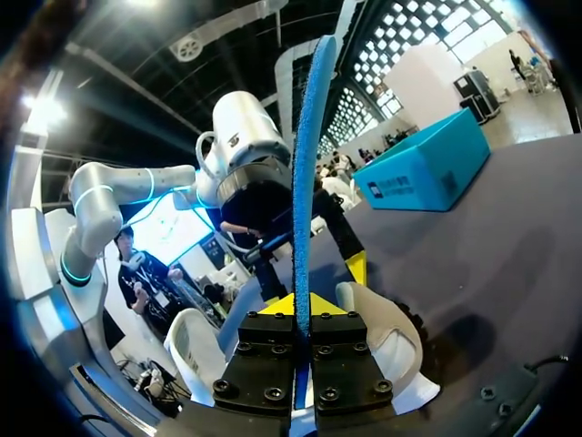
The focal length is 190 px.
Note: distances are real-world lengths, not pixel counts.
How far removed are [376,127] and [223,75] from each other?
5685 mm

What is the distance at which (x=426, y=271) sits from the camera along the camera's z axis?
223mm

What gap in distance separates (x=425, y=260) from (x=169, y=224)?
2024 millimetres

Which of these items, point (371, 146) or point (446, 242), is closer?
point (446, 242)

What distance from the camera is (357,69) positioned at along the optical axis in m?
5.287

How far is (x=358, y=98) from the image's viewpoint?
20.413ft

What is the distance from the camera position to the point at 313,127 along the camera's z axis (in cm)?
6.3

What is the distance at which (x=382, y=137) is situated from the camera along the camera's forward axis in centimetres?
640.2

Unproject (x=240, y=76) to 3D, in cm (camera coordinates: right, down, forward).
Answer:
(-175.2, -409.0, 391.9)

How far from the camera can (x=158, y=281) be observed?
1282 mm

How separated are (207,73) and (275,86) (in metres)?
2.396

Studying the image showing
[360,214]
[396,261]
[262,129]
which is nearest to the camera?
[262,129]

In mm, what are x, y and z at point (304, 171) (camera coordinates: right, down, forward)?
(0, -19, 69)

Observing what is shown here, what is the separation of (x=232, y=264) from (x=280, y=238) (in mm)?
4288

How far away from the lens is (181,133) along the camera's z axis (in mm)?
4382

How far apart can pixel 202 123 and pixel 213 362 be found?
21.034 feet

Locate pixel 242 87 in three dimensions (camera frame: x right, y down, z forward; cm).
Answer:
(-180.5, -399.1, 437.4)

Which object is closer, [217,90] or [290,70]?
[217,90]

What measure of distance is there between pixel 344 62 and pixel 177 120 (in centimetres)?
619.0

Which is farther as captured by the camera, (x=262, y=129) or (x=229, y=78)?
(x=229, y=78)

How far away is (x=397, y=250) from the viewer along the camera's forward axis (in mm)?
324

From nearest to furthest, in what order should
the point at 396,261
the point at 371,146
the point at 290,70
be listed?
the point at 396,261, the point at 290,70, the point at 371,146

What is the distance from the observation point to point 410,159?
31.8 cm
